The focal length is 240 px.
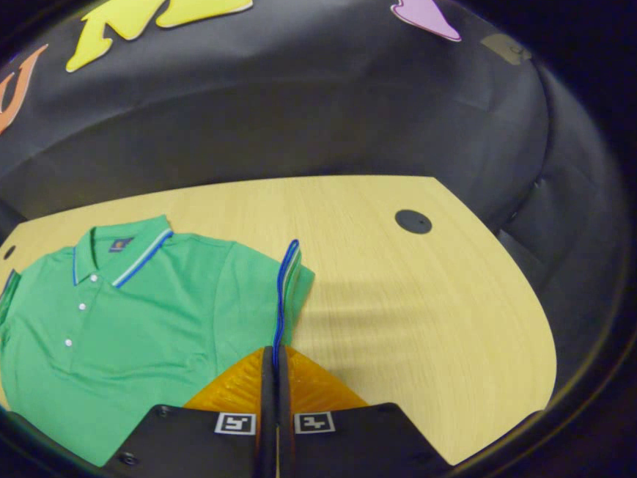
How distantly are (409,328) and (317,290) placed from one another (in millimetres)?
94

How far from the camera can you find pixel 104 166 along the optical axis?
275 mm

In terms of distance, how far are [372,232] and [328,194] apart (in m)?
0.109

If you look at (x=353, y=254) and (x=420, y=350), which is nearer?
(x=420, y=350)

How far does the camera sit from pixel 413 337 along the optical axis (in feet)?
0.574

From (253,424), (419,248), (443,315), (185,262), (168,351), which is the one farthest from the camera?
(419,248)

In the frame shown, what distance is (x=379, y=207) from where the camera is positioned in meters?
0.335

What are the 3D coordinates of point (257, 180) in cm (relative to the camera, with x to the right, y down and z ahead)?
(-10.3, -11.6, 38.8)

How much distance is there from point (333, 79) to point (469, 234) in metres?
0.322

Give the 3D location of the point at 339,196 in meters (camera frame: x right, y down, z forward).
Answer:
(0.033, -0.074, 0.355)

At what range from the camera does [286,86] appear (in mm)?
272

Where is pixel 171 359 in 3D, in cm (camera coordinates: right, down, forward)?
(-11.3, 11.1, 13.7)

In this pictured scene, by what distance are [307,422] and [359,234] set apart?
24.5 cm

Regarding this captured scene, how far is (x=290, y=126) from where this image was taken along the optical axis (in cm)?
32.6

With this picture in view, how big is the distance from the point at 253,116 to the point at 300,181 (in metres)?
0.147

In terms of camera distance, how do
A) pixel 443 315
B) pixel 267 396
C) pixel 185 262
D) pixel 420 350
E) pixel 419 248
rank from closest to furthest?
pixel 267 396
pixel 420 350
pixel 443 315
pixel 185 262
pixel 419 248

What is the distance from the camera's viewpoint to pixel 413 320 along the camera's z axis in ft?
0.620

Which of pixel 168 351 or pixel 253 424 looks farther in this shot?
pixel 168 351

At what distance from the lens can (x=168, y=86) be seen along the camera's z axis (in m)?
0.221

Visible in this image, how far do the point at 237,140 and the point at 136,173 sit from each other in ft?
0.661

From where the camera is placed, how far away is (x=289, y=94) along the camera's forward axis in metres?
0.282

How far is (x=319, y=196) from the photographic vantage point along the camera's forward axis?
1.155ft
